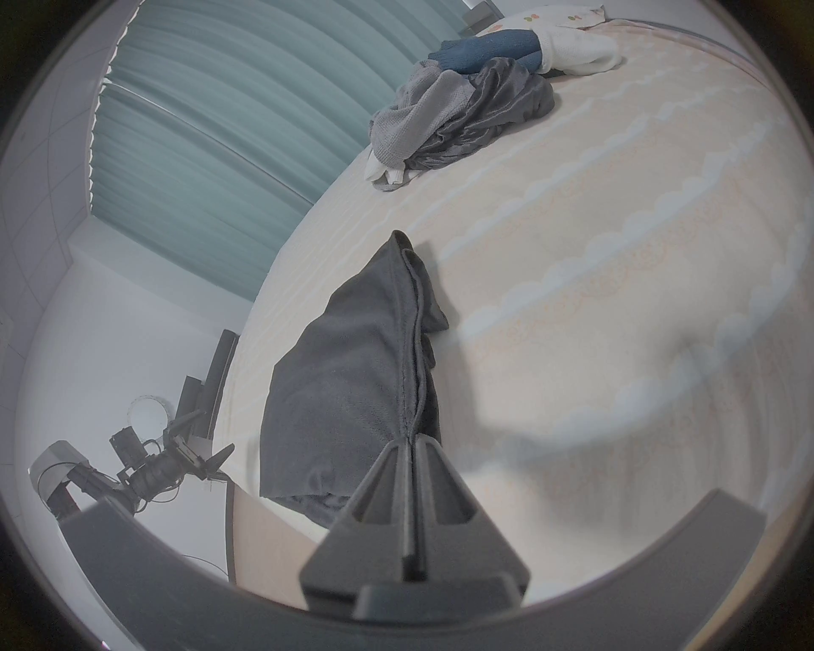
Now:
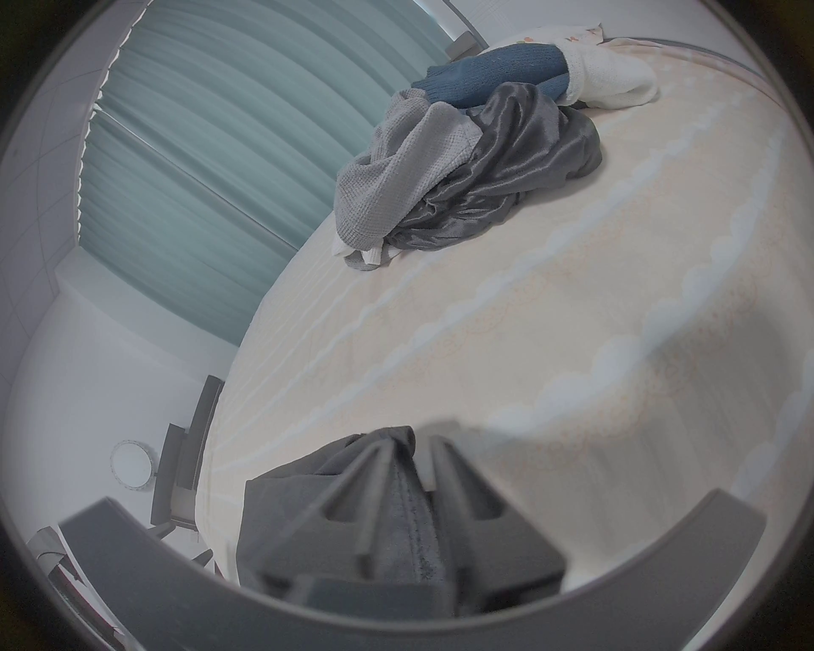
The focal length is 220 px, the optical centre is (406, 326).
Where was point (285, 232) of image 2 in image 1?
[300, 186]
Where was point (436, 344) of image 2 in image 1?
[441, 209]
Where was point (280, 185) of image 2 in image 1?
[296, 142]
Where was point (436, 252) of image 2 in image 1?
[444, 168]
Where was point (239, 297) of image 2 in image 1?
[254, 252]
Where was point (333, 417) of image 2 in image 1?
hidden
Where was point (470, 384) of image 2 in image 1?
[460, 218]
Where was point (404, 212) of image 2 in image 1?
[422, 141]
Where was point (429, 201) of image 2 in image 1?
[439, 133]
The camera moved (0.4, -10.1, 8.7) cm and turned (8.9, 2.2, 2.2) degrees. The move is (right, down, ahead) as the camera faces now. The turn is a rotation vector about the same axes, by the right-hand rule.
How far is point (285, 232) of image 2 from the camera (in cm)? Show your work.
In image 1: (300, 186)
Lens distortion: too large to triangulate
Depth ≈ 142.9 cm
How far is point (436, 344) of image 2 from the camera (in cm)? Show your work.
In image 1: (441, 209)
Lens distortion: too large to triangulate
Depth ≈ 14.4 cm
